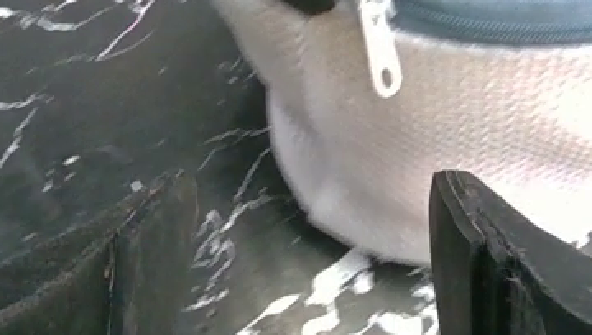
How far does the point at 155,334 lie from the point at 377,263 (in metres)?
0.17

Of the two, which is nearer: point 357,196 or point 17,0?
point 357,196

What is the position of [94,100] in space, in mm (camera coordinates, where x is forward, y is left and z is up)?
(296, 81, 28)

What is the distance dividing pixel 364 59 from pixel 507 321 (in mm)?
102

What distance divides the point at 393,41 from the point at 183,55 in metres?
0.16

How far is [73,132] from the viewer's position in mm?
290

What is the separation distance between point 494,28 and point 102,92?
0.627 feet

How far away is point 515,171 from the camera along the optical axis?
7.70 inches

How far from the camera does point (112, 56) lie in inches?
11.96

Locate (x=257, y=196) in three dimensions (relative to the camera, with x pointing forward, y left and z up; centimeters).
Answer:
(28.9, 1.5, -1.1)

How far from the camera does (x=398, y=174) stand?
0.21m

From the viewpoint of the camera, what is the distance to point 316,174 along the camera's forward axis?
247 mm

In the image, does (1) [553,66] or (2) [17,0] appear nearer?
(1) [553,66]

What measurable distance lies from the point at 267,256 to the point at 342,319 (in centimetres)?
3.7

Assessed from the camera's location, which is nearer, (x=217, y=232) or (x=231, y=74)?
(x=217, y=232)

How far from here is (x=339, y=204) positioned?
249 mm

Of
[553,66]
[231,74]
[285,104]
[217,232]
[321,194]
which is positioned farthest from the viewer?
[231,74]

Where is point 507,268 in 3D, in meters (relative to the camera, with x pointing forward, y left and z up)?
(0.090, -0.027, -0.013)

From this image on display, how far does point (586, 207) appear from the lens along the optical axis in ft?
0.69

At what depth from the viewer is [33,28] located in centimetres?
30.4

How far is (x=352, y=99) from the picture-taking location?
19.0 cm

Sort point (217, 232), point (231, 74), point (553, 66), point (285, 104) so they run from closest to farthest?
point (553, 66) < point (285, 104) < point (217, 232) < point (231, 74)

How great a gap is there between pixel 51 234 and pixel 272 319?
8.8cm
